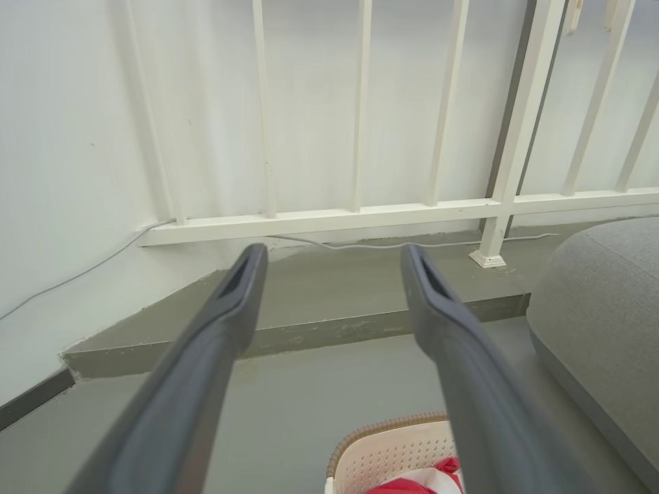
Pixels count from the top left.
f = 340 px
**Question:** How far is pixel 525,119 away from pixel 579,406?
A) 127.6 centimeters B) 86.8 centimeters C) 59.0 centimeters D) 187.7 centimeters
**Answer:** C) 59.0 centimeters

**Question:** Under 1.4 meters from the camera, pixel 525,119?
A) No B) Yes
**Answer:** B) Yes

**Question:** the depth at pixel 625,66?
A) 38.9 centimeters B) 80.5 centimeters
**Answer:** B) 80.5 centimeters

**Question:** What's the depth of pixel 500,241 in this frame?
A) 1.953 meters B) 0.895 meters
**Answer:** B) 0.895 meters

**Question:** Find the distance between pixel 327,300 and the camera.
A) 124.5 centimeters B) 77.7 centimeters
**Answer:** B) 77.7 centimeters

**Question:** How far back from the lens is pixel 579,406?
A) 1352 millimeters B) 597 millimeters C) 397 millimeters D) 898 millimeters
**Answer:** B) 597 millimeters

